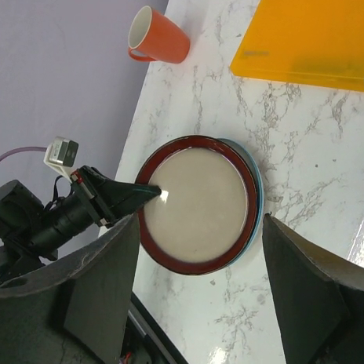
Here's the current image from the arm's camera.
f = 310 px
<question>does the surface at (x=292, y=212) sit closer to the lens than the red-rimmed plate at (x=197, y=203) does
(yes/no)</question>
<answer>yes</answer>
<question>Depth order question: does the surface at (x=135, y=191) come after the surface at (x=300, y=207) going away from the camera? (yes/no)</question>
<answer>yes</answer>
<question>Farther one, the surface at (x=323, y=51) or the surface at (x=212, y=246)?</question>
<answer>the surface at (x=212, y=246)</answer>
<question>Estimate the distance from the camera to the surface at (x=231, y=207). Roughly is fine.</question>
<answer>429 millimeters</answer>
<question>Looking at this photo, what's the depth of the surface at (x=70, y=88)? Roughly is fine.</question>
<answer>722 millimeters</answer>
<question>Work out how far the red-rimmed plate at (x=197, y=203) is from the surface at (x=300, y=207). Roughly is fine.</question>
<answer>154 millimeters</answer>
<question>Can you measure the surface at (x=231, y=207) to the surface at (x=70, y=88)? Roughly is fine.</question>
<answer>506 millimeters</answer>
